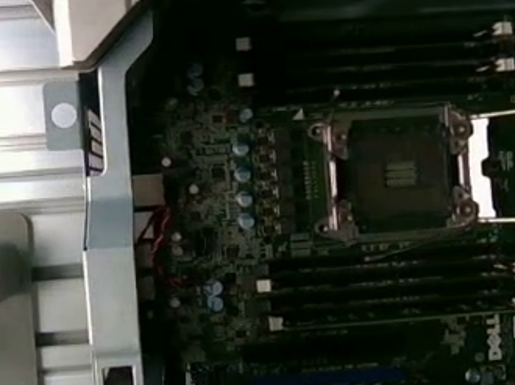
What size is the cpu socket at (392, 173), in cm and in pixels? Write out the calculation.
Real size ≈ 8.2 cm
Endpoints: (326, 178), (466, 168)
Apparent size = √((466 - 326)² + (178 - 168)²) = 140 px
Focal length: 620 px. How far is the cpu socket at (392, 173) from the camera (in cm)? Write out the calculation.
Distance = focal length × real size / apparent size = 620 × 8.2 / 140 = 36.3 cm
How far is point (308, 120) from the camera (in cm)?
35.7
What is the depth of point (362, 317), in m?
0.355
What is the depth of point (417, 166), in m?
0.357
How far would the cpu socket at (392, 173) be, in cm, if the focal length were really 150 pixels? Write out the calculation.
Distance = focal length × real size / apparent size = 150 × 8.2 / 140 = 8.8 cm
